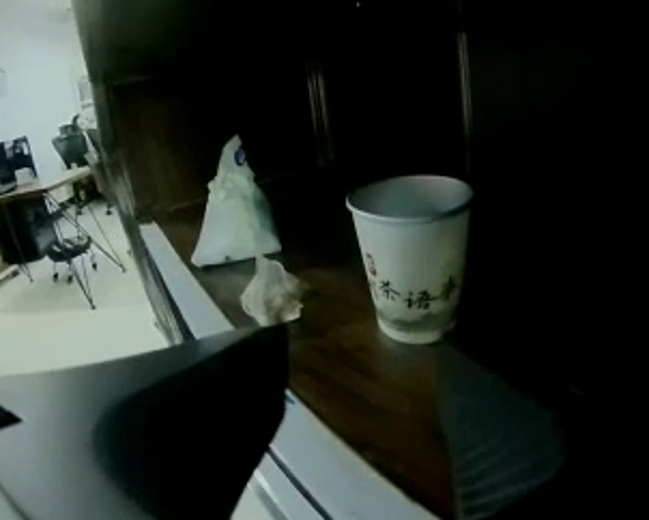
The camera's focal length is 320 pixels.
Input: Could you estimate how much farther the spot at (127,267) is from the camera than the spot at (430,379)?
Output: 1743 mm
Input: Is the spot at (409,254) at a shallower depth than the spot at (151,140)? (Y/N)
Output: Y
Input: From the camera, how far is the spot at (433,362)?
Output: 173 mm
